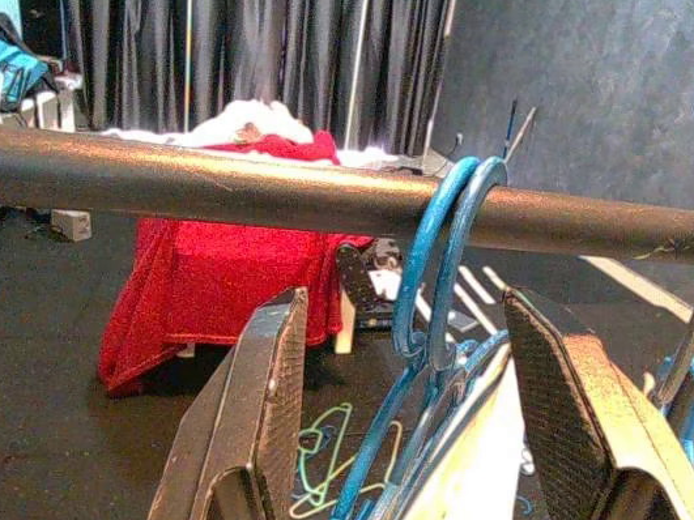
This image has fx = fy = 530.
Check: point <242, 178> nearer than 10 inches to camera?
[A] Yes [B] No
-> A
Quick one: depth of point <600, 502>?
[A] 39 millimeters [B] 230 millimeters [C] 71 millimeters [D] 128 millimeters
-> C
